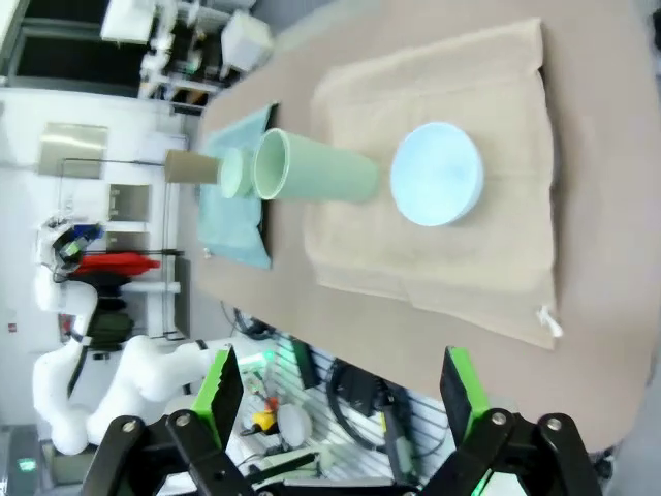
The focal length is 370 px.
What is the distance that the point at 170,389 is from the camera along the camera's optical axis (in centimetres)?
88.3

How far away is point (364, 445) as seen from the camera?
749 millimetres

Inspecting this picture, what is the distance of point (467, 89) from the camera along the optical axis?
16.00 inches

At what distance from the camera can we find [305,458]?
0.75m

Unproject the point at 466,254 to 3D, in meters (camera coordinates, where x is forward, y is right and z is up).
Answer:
(0.413, 0.150, 0.001)

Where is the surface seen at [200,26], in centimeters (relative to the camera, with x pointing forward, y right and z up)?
(264.8, -115.0, 195.8)

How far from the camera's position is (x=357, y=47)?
1.833 feet

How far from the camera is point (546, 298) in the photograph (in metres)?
0.34

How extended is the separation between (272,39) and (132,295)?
2.96 m

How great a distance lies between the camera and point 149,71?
2.65 m

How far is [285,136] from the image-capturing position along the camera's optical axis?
41.7 cm

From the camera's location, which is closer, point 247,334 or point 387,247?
point 387,247

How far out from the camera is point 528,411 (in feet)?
1.15

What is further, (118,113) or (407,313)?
(118,113)

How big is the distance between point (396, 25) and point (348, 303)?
440 mm

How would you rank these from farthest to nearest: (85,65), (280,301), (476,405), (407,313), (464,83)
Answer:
(85,65)
(280,301)
(407,313)
(464,83)
(476,405)

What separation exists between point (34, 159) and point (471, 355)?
4.18 m

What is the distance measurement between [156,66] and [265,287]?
8.722 ft

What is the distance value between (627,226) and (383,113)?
0.36 meters

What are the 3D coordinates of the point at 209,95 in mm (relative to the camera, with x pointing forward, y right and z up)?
(3360, -1257, 1591)

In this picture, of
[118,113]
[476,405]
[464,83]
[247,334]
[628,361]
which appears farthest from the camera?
[118,113]

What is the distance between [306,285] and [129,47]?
4.09 m

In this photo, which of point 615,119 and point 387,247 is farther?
point 387,247
